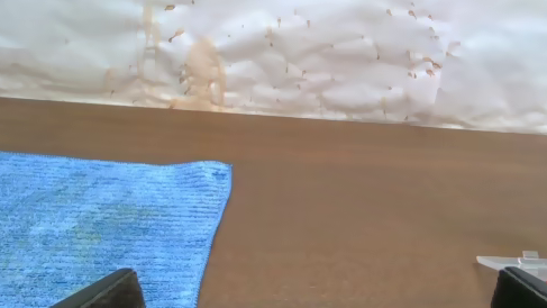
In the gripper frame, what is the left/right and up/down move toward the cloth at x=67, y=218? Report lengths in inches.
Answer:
Move the gripper 10 inches to the left and 5 inches down.
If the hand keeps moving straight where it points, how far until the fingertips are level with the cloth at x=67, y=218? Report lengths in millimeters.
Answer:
Looks like 201 millimeters.
